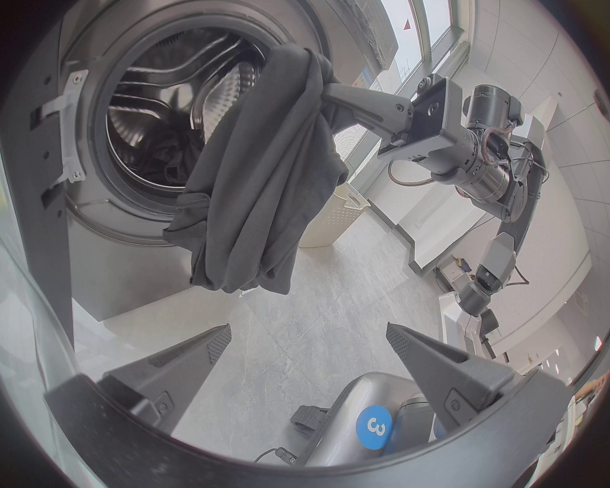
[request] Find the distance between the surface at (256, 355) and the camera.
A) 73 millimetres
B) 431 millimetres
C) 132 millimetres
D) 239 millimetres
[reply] B
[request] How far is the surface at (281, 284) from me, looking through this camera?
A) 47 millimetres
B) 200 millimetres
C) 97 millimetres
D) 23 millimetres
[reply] B
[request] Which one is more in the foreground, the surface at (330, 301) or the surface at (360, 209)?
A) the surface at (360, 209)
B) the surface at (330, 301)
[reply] B
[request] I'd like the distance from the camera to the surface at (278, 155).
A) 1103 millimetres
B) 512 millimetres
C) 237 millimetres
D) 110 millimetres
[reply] D
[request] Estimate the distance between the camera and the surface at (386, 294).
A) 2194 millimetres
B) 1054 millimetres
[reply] B
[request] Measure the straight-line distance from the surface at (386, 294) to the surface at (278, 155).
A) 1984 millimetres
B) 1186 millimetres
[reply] B
